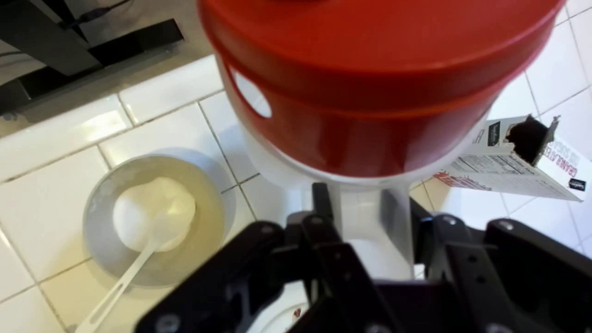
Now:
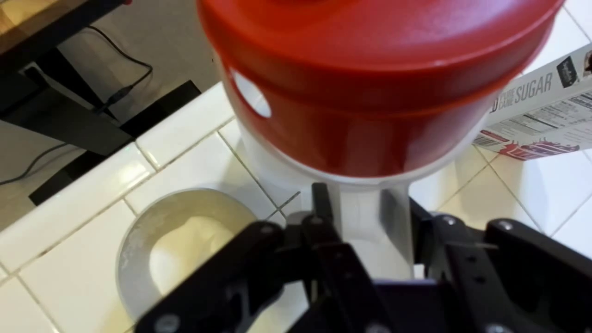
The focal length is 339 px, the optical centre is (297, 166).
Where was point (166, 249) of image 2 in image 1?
[131, 201]
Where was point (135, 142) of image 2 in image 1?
[117, 94]
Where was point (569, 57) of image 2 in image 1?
[499, 122]
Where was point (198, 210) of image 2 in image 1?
[167, 173]
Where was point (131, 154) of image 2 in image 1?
[112, 105]
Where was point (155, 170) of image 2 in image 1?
[132, 125]
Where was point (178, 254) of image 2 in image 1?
[141, 206]
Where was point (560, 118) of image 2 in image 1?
[481, 166]
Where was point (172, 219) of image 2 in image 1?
[142, 175]
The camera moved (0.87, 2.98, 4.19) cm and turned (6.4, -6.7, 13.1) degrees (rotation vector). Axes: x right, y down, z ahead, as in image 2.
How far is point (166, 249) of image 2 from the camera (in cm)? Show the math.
Same point in image 1: (131, 201)
Lens distortion: small
Corrected for the turn = (131, 201) rotated by (-6.4, 6.7, -13.1) degrees = (190, 269)
Parallax in x = 190 - 166 = 24 px
Pixels from centre = 190 - 297 = -107 px
Depth = (focal length · move right - pixels from centre · move ahead) / parallax = (339 · 0.87 - (-107) · 4.19) / 24 = (294.93 - (-448.33)) / 24 = 743.26 / 24 = 31.0 cm
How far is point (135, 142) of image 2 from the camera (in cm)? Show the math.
Same point in image 1: (117, 94)
Lens distortion: small
Corrected for the turn = (117, 94) rotated by (-6.4, 6.7, -13.1) degrees = (160, 171)
Parallax in y = 171 - 142 = 29 px
Pixels from centre = 171 - 166 = 5 px
Depth = (focal length · move down - pixels from centre · move ahead) / parallax = (339 · 2.98 - 5 · 4.19) / 29 = (1010.22 - 20.95) / 29 = 989.27 / 29 = 34.1 cm
